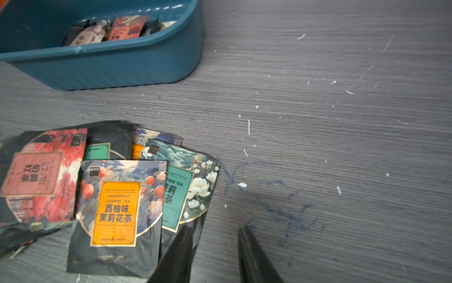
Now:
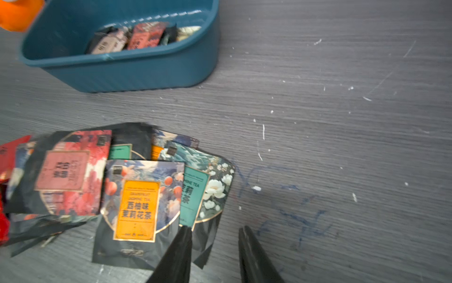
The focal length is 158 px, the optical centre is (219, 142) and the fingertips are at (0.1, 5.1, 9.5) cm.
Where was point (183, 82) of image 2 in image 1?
[166, 78]
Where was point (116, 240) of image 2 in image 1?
[94, 246]
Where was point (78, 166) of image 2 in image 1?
[50, 169]
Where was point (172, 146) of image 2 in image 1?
[154, 144]
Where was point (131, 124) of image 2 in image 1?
[110, 122]
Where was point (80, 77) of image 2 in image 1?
[53, 73]
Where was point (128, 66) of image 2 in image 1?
[105, 60]
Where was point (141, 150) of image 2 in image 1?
[120, 149]
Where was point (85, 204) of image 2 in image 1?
[58, 209]
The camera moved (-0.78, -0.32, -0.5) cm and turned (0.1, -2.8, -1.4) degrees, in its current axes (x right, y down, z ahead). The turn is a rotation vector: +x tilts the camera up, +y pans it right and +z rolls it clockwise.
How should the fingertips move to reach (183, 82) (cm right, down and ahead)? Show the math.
Match in image 1: (166, 78)
Lens distortion: small
Without the rotation = (166, 78) rotated by (-0.1, 2.8, 1.4) degrees = (176, 78)
Parallax in x = 176 - 183 = -7 px, too small to triangulate
Estimated depth ~ 19.6 cm
Right of the camera ~ -4.5 cm
Down from the camera ~ -6.9 cm
From the fingertips = (right, down, depth) - fingertips = (-4.5, -6.9, 19.6) - (0.1, 5.1, 9.5) = (-4.6, -12.0, 10.1) cm
Is that point where the fingertips would close? no
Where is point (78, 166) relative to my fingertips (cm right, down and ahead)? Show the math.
Match in image 1: (50, 169)
Lens distortion: small
Without the rotation = (50, 169) rotated by (-0.1, 2.8, 1.4) degrees = (65, 164)
Parallax in x = 65 - 78 = -13 px
Pixels from centre = 65 - 219 = -154 px
Depth = (focal length * move right - pixels from centre * move ahead) / parallax = (158 * (-0.78) - (-154) * (-0.5)) / (-13) = (-123.24 - 77) / (-13) = -200.24 / (-13) = 15.4 cm
Right of the camera = (x - centre x) * depth / focal length = (78 - 219) * 15.4 / 158 = -13.7 cm
Down from the camera = (y - centre y) * depth / focal length = (166 - 142) * 15.4 / 158 = 2.3 cm
From the fingertips = (right, down, depth) - fingertips = (-13.7, 2.3, 15.4) - (0.1, 5.1, 9.5) = (-13.8, -2.8, 5.9) cm
Is that point where the fingertips would close? no
